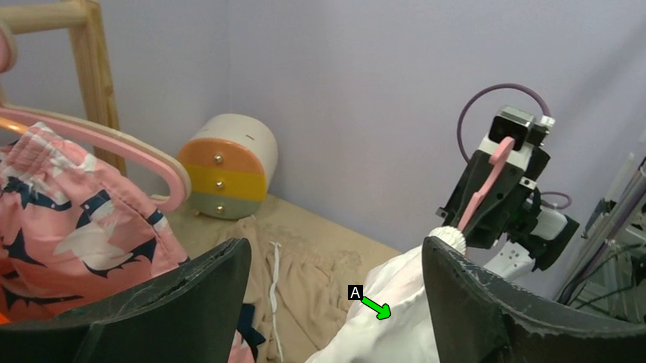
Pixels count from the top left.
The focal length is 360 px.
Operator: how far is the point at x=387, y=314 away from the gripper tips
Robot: 0.089 m
